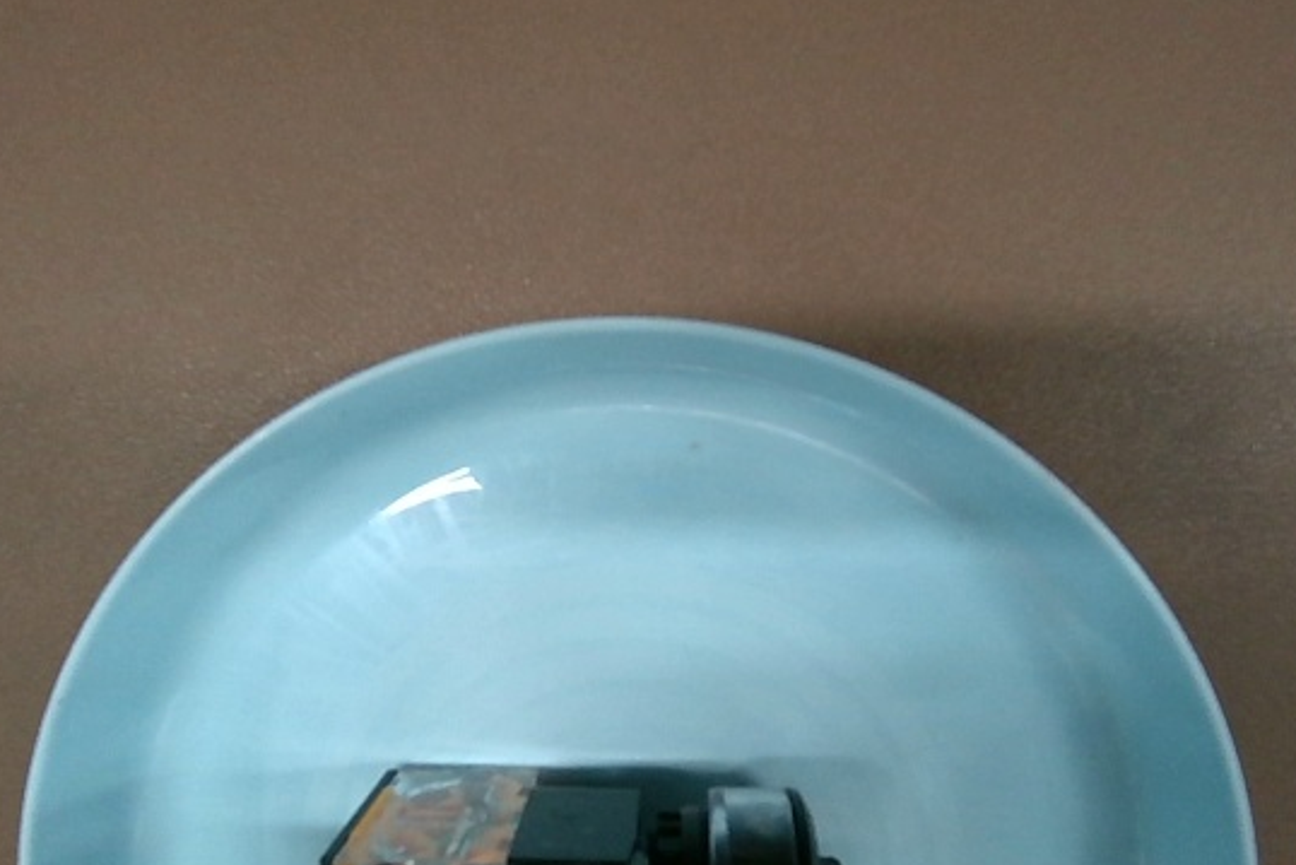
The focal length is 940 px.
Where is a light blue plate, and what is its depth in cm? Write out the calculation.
Pixel: (593, 540)
Edge pixels: (70, 655), (1220, 715)
Span in the image = √((1220 - 70)² + (715 - 655)²) = 1152 px
Real span ≈ 16.8 cm
Depth = focal length · real span / span in the image = 940 · 16.8 / 1152 = 13.7 cm
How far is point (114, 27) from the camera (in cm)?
14.2
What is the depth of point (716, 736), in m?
0.15
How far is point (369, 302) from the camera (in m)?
0.15
